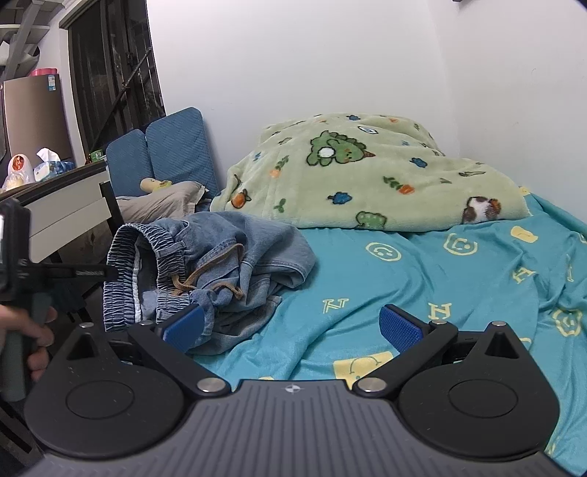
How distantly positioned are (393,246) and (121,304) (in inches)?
20.02

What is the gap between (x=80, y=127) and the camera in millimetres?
1441

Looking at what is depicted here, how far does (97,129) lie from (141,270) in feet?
5.687

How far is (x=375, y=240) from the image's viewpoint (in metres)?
0.575

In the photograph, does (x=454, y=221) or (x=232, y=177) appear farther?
(x=232, y=177)

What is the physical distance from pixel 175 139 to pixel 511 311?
143.8 cm

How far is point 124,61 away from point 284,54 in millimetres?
1092

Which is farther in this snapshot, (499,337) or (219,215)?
(219,215)

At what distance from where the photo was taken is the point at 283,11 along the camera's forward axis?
3.196 feet

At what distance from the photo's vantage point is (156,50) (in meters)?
1.111

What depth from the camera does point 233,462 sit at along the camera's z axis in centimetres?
3.4

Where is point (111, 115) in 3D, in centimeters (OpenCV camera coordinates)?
(-119.9, -81.4, 137.6)

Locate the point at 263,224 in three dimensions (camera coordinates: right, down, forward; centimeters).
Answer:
(-5.2, -2.4, 46.3)

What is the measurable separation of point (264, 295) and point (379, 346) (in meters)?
0.183

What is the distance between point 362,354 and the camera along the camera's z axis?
0.967 ft

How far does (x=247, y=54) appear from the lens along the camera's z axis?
3.579ft

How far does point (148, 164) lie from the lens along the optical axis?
4.158ft

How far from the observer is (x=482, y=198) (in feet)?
1.684

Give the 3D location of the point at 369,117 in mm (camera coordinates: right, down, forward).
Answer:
(318, -511, 1043)

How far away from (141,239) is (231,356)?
226 millimetres

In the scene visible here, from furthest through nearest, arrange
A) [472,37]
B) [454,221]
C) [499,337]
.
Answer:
[472,37], [454,221], [499,337]

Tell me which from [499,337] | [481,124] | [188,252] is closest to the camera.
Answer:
[499,337]

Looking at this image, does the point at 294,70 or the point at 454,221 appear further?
the point at 294,70
